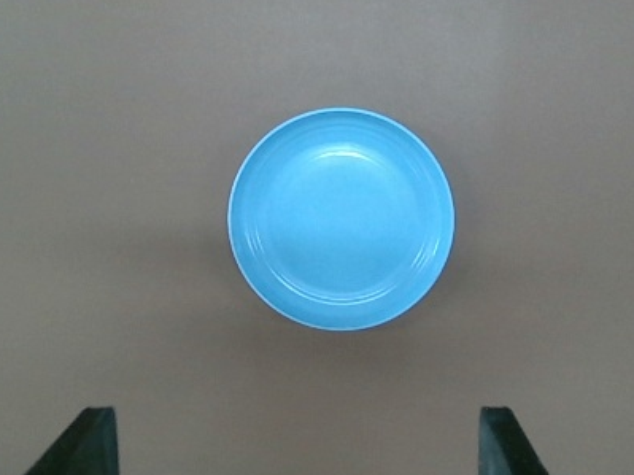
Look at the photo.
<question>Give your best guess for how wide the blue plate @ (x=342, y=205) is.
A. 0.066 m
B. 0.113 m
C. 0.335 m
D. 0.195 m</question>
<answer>D. 0.195 m</answer>
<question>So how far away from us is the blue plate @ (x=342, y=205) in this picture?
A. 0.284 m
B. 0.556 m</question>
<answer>B. 0.556 m</answer>
